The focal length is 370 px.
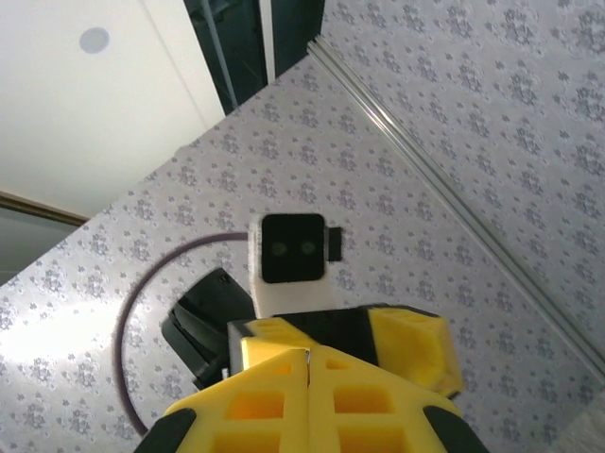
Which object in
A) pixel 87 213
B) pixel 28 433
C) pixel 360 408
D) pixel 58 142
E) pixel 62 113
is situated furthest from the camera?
pixel 87 213

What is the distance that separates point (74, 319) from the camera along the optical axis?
2.439 ft

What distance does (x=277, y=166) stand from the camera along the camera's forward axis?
817 mm

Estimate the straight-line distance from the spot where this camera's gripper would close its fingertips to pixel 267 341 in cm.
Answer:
5.5

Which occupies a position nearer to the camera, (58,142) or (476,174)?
(476,174)

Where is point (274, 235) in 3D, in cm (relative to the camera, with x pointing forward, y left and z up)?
(21.9, 1.7, -0.5)

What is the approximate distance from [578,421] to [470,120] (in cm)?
60.7

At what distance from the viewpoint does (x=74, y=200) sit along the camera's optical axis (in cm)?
264.8

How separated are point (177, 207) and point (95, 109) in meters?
1.733

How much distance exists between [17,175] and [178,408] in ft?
8.623

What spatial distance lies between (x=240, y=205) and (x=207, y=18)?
2.104 meters

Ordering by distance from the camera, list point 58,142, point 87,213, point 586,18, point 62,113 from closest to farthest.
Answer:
point 586,18 < point 62,113 < point 58,142 < point 87,213

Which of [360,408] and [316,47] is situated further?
[316,47]

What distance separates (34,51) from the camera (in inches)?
63.28

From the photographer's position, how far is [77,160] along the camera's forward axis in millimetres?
2347

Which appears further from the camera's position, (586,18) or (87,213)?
(87,213)

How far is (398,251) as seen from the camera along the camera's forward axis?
0.801m

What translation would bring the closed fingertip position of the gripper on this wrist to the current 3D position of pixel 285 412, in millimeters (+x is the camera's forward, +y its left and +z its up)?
(-29, 4, 3)

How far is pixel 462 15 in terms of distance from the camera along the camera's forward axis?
504mm

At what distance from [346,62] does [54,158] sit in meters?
2.096

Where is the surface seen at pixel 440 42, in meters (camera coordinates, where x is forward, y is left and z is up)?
(0.568, -0.212, 0.286)

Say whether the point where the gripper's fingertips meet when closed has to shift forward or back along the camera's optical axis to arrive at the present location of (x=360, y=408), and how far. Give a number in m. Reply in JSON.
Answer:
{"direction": "back", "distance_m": 0.020}

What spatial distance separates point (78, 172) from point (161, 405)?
87.24 inches

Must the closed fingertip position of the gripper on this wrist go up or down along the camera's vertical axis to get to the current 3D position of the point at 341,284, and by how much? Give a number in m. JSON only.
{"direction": "down", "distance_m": 0.087}

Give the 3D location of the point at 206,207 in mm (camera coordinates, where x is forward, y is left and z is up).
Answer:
(795, 209, 43)

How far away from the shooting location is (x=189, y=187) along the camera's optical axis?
2.621 ft

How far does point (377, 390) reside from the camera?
0.233ft
